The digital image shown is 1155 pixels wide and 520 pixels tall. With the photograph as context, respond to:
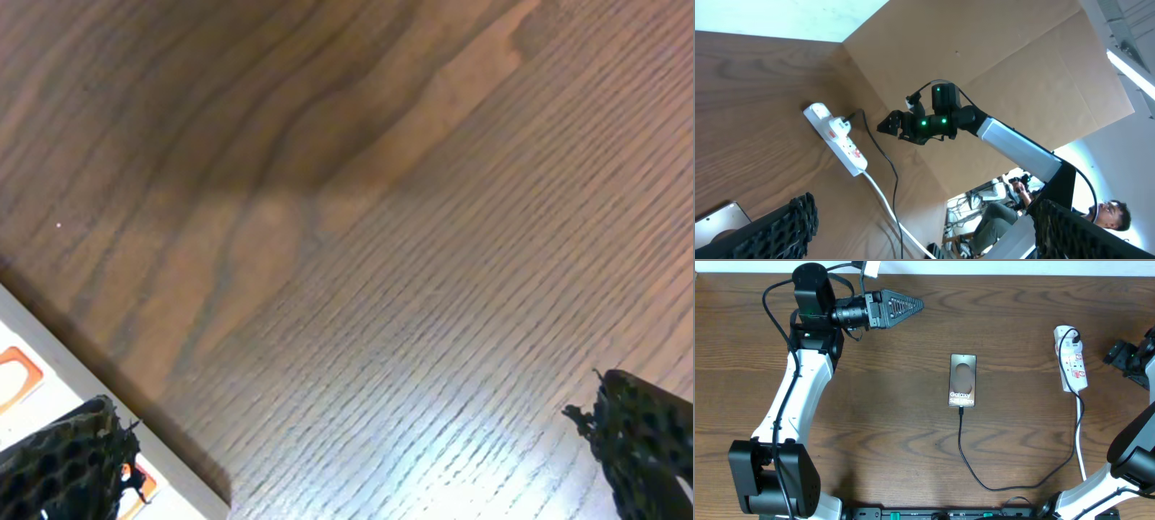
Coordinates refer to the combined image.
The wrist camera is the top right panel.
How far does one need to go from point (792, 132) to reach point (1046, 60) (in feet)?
2.66

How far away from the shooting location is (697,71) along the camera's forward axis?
1.302ft

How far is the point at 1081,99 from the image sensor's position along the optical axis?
829mm

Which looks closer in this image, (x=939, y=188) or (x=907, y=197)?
(x=907, y=197)

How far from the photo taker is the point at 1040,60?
814 millimetres

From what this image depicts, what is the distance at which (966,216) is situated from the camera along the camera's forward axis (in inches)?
92.86

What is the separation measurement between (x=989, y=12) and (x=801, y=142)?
2.339 feet

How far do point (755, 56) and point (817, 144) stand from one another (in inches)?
9.50

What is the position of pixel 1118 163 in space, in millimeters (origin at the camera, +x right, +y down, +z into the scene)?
(2693, 473, 3236)

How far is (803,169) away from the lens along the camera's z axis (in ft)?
1.57

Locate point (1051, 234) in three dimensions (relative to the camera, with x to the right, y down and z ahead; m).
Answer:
(0.047, 0.039, 0.087)

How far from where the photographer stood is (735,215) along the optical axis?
32.7 cm

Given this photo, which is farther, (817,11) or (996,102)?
(996,102)

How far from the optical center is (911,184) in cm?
84.0

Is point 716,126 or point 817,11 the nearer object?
point 716,126

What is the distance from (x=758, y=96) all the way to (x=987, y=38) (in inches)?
28.01

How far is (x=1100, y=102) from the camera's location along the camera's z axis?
821 mm

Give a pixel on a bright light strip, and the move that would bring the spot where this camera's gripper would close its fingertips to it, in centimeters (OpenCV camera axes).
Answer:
(1133,69), offset (224.1, -68.7, 240.1)

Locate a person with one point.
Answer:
(1111,215)
